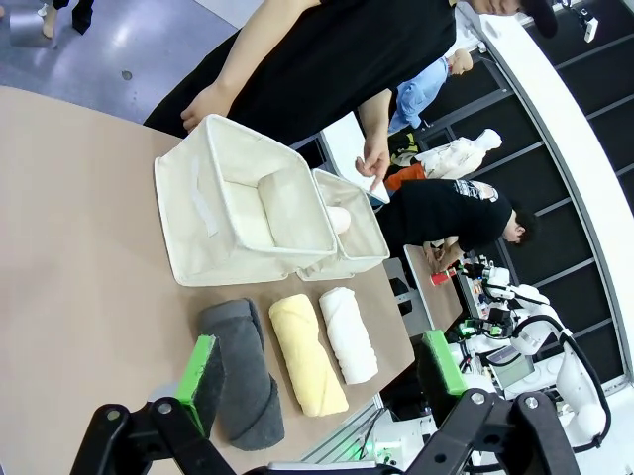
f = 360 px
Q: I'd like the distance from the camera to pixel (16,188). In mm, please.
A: Around 310mm.
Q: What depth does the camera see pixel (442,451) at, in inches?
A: Around 2.9in.
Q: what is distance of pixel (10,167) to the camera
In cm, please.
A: Around 30.7cm.
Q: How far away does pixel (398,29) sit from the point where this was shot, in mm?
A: Around 631mm.
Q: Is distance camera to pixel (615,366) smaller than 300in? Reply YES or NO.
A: YES.
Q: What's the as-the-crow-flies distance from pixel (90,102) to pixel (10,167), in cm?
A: Around 134.4cm.
